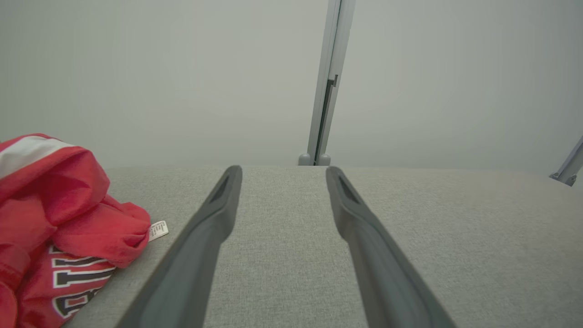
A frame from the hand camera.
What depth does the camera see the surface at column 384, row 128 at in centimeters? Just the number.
73.4
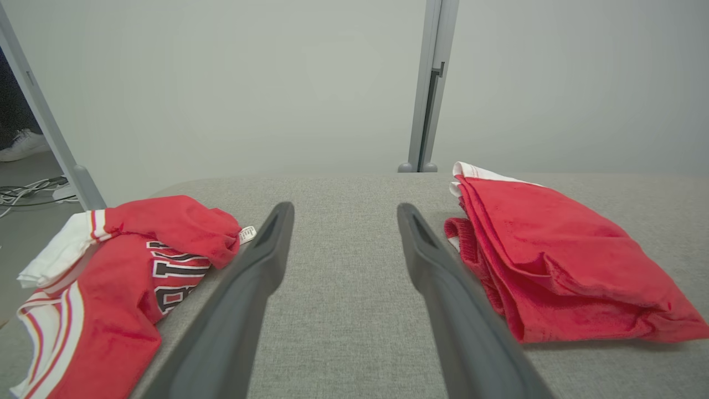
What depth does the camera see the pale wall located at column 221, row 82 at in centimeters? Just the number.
64.4
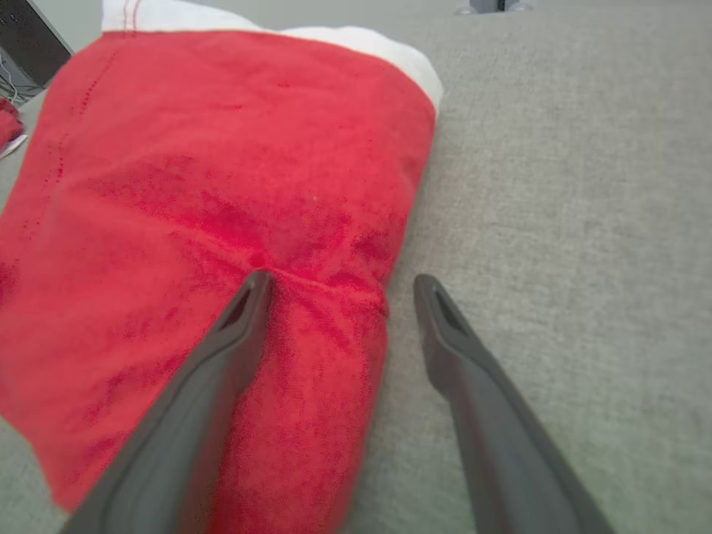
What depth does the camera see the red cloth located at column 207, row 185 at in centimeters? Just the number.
10.3
